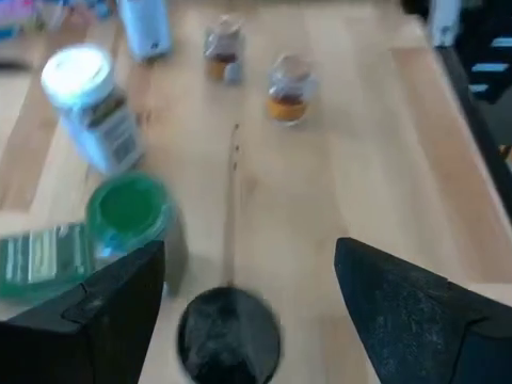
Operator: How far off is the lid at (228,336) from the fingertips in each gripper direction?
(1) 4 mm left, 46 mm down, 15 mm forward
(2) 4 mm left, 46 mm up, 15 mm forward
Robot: 1
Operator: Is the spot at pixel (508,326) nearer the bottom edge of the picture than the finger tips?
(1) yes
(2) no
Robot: 1
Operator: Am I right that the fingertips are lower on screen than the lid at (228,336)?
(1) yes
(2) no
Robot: 2
